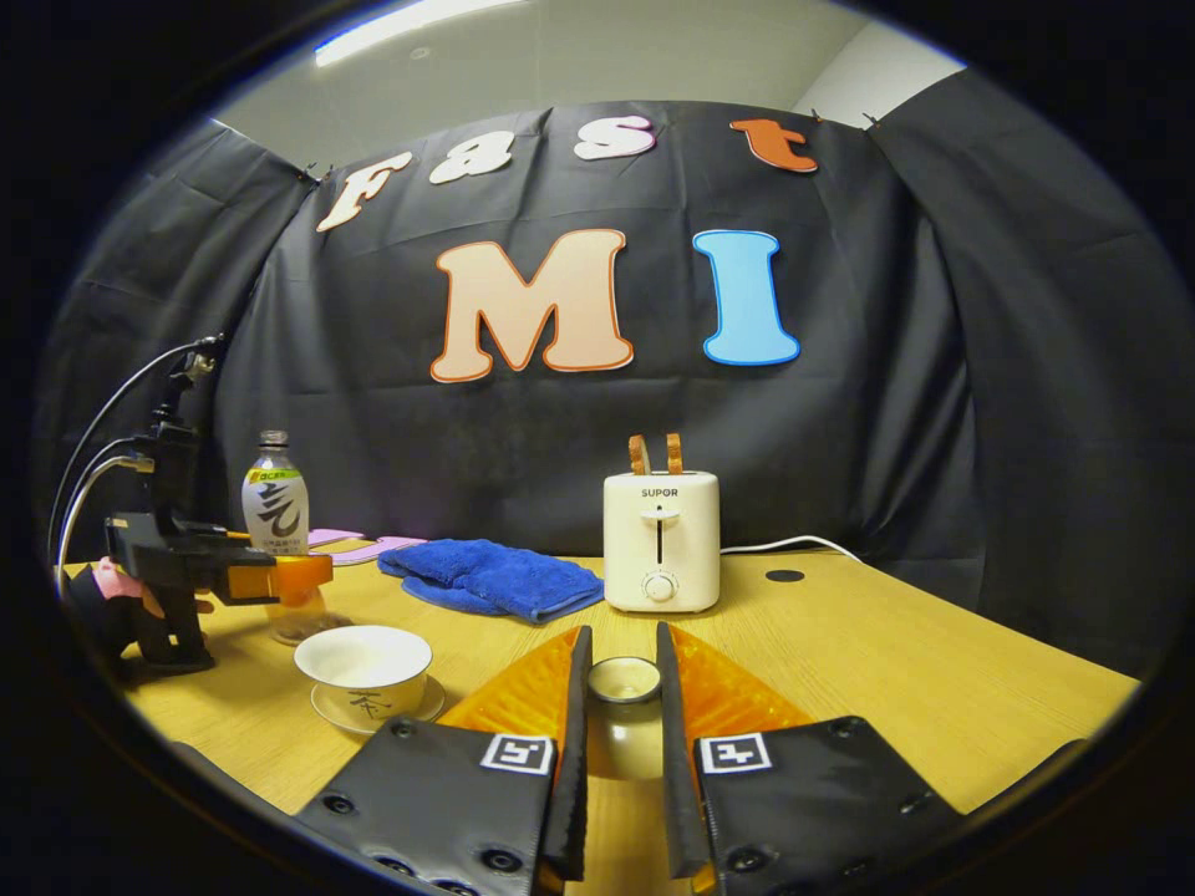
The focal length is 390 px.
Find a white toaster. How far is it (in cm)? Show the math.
Position in the image: (659, 505)
Endpoints: (604, 542), (718, 542)
Apparent size = 718 - 604 = 114 px
Actual size ~ 13.2 cm
Depth = focal length * actual size / apparent size = 390 * 13.2 / 114 = 45.2 cm
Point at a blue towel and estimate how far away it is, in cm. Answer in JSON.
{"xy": [482, 576], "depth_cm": 48.5}
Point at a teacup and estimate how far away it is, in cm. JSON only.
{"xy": [365, 661], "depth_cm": 18.2}
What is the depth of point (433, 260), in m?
0.71
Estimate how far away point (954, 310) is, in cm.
56.2
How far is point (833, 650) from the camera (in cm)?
30.0
